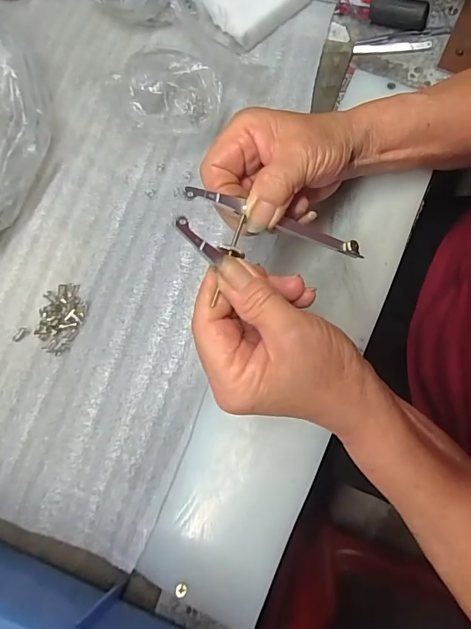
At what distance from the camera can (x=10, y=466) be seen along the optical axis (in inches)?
13.58

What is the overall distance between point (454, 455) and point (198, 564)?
0.571ft

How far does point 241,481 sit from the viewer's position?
0.299 meters

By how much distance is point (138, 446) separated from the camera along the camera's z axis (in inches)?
12.85

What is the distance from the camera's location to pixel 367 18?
329 mm

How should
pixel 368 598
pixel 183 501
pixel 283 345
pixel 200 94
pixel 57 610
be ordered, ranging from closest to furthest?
pixel 283 345 → pixel 57 610 → pixel 183 501 → pixel 200 94 → pixel 368 598

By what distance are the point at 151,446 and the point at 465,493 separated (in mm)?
203

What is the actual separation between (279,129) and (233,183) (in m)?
0.040

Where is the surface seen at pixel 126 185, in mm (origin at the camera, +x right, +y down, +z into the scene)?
(-85, -111, 359)

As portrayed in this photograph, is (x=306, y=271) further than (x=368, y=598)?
No

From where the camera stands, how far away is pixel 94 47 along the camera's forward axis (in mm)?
384

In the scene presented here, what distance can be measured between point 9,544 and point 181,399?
0.137m

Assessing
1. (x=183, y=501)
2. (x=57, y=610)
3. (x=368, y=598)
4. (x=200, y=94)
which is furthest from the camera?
(x=368, y=598)

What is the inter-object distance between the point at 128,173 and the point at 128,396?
0.581ft

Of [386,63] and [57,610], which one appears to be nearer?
[57,610]

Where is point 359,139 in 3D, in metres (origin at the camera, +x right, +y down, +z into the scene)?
(0.081, -0.113, 0.244)

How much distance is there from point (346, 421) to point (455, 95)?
8.84 inches

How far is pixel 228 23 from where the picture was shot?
333 mm

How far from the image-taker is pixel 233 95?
0.348 metres

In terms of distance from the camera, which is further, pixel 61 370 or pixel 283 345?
pixel 61 370

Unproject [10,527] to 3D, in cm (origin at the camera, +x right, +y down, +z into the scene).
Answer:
(-13.9, 13.2, 33.8)

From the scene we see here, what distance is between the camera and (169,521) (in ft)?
1.008

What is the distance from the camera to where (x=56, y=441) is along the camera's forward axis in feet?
1.118
